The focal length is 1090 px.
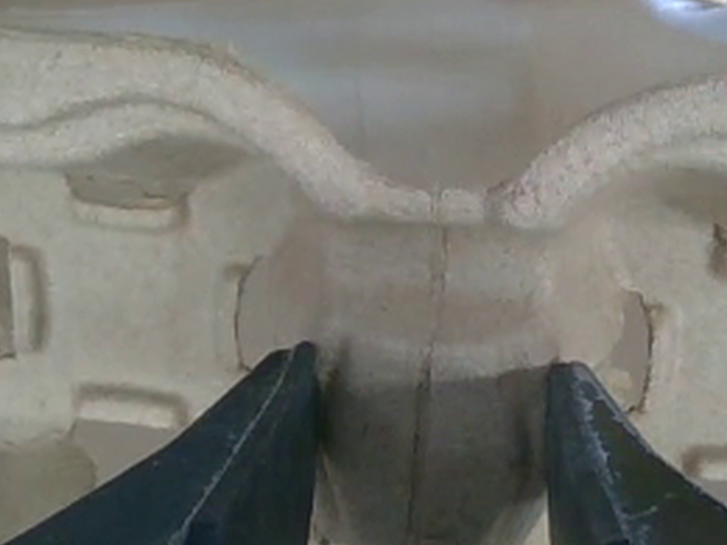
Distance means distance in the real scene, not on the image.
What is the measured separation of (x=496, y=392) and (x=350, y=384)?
19 mm

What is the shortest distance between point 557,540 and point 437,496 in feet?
0.103

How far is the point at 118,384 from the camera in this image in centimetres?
19.5

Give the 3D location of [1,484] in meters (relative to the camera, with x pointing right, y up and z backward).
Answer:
(-0.060, -0.035, -0.192)

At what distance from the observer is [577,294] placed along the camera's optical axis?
15.3cm

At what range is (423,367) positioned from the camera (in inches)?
5.58

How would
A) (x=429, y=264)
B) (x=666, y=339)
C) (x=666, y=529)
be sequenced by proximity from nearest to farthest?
1. (x=666, y=529)
2. (x=429, y=264)
3. (x=666, y=339)

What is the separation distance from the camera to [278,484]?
0.119 metres

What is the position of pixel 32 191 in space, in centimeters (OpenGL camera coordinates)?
(-5.4, 1.4, -18.5)

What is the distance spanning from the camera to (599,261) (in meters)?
0.159

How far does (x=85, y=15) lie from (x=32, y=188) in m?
0.047

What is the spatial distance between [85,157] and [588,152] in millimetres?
64

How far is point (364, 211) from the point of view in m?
0.137

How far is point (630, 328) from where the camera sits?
0.581 feet

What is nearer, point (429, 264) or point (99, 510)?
point (99, 510)

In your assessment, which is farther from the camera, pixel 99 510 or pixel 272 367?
pixel 272 367

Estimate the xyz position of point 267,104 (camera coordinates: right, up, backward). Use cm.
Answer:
(-1.2, 2.1, -13.5)

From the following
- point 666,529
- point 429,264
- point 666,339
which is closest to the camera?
point 666,529

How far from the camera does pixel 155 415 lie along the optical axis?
0.638 ft

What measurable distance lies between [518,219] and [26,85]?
62 mm

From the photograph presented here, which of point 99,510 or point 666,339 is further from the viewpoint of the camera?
point 666,339

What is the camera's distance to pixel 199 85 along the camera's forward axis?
13.5 centimetres
